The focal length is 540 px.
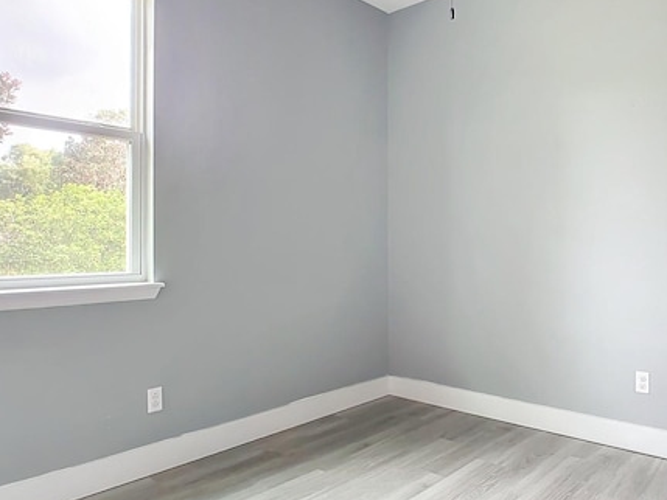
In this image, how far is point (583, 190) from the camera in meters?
2.90

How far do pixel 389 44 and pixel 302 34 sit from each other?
32.7 inches

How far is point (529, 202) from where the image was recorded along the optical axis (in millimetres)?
3138

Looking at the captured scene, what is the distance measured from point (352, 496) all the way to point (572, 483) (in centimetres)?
100

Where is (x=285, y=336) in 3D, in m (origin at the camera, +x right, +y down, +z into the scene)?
(-0.27, 0.51, 3.27)

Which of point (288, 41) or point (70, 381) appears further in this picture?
point (288, 41)

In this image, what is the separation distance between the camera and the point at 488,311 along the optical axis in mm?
3355

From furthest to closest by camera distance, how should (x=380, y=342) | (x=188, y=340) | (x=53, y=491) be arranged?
1. (x=380, y=342)
2. (x=188, y=340)
3. (x=53, y=491)

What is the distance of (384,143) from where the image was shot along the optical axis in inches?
153

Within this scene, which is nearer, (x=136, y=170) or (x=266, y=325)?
(x=136, y=170)

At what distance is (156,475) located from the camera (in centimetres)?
267

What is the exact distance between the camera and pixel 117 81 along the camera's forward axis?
2628 millimetres

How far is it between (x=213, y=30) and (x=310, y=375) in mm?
2040

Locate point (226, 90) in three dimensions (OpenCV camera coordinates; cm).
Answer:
(-56, -85, 297)

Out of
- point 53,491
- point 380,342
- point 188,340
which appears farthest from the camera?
point 380,342

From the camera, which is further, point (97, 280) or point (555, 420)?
point (555, 420)

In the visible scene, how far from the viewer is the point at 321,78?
136 inches

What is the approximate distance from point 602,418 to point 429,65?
2.46 metres

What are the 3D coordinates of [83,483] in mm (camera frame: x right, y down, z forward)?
(-1048, 993, 2463)

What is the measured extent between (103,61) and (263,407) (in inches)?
76.6

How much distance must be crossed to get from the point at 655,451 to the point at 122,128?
10.0 feet

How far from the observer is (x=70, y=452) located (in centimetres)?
244

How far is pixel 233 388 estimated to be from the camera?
3.02 meters
